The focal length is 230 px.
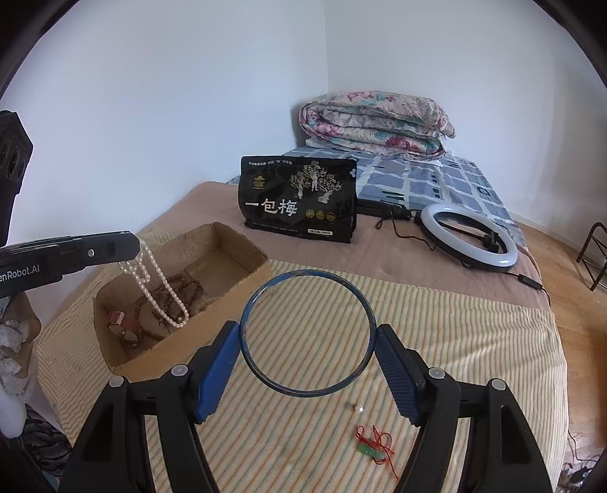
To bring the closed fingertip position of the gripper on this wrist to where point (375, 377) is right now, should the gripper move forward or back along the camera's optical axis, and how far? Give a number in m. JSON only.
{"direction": "forward", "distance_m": 0.102}

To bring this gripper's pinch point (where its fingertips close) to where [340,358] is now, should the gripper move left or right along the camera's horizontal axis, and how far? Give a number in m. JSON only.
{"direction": "right", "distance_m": 0.039}

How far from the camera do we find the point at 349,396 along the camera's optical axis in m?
0.218

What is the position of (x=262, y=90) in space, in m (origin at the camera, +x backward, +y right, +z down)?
(-0.764, -0.178, -0.716)

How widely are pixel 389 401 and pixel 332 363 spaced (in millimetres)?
80

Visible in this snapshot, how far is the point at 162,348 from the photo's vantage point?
20.9 centimetres

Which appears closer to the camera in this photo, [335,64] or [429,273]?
[429,273]

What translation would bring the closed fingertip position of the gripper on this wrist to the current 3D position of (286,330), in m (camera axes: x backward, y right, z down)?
(-0.160, -0.025, 0.048)

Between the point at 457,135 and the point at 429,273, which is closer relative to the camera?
the point at 429,273

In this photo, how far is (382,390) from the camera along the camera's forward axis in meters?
0.219

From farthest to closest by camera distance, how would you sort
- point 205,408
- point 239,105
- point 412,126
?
1. point 412,126
2. point 239,105
3. point 205,408

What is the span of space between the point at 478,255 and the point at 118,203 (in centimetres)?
80.4

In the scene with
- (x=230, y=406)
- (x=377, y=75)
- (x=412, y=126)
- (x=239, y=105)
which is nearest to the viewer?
(x=230, y=406)

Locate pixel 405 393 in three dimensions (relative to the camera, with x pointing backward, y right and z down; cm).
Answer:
(-7.0, 3.6, 4.7)

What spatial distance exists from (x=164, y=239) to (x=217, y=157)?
0.394 meters

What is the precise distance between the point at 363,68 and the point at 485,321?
5.091 ft

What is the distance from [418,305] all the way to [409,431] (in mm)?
179

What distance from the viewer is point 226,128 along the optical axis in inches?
27.18

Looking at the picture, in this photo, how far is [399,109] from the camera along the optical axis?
79.1 centimetres

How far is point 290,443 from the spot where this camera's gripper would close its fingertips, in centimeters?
15.1

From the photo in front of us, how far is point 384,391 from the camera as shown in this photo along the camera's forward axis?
0.717 feet

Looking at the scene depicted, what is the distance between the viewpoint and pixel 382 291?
0.329 m

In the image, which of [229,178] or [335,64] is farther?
[335,64]

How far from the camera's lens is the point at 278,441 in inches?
7.20

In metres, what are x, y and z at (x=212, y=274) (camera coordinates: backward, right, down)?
(-0.363, -0.153, 0.017)

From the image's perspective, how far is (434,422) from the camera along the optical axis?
4.8cm

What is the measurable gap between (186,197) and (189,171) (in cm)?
8.4
